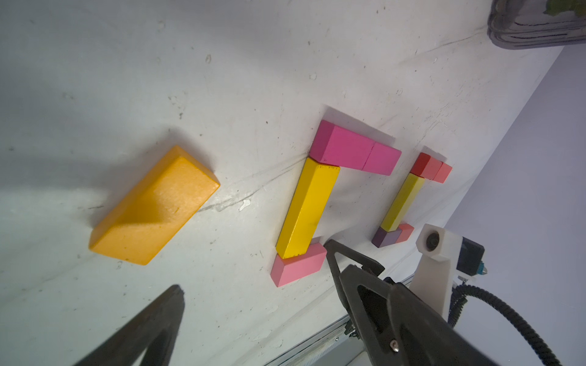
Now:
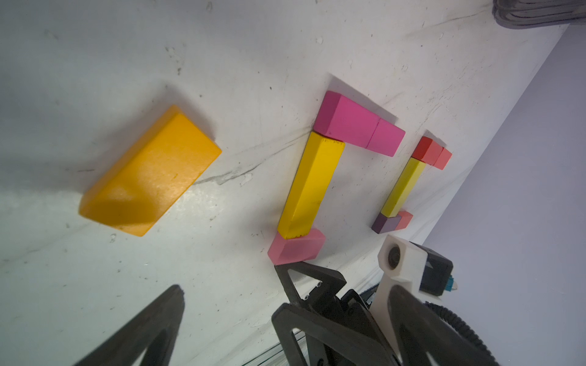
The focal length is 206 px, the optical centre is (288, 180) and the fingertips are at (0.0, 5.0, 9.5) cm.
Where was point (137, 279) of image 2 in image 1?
[141, 301]
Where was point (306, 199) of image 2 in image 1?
[303, 220]
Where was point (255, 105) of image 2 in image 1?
[252, 138]
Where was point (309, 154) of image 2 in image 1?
[305, 179]
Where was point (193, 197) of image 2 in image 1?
[193, 225]
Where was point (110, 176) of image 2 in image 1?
[118, 211]
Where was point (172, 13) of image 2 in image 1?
[175, 67]
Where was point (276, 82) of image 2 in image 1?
[272, 117]
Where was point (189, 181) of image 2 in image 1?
[190, 213]
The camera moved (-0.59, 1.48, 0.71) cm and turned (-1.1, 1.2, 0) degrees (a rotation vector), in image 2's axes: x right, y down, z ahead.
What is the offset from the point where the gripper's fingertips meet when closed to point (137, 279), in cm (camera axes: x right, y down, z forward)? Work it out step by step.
Same point in image 1: (141, 301)
Lens distortion: small, but non-square pixels can throw off triangulation
Depth ≈ 13.2 cm
Right of the camera ≈ -9.7 cm
Down from the camera ≈ 6.0 cm
From the fingertips = (right, down, depth) − fingertips = (-9.7, 6.0, 13.2) − (0.0, 5.0, 9.5) = (-9.7, 1.0, 3.7) cm
Between the fingers? no
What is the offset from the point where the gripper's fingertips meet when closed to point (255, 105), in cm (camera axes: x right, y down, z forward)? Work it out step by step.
Same point in image 1: (252, 138)
Lens distortion: small
Without the rotation = (252, 138) rotated by (1.1, -1.2, 0) degrees = (247, 134)
Shift in y = 134 − 105 = 29 px
Pixels from centre = 134 − 180 = -46 px
Depth = (focal length × move down − pixels from centre × move ahead) ÷ shift = (206 × 1.48 − (-46) × 0.71) ÷ 29 = (304.88 − (-32.66)) ÷ 29 = 337.54 ÷ 29 = 11.6 cm
Right of the camera ≈ -1.9 cm
Down from the camera ≈ -4.0 cm
From the fingertips = (right, down, depth) − fingertips = (-1.9, -4.0, 11.6) − (0.0, 5.0, 9.5) = (-1.9, -9.0, 2.1) cm
Between the fingers? no
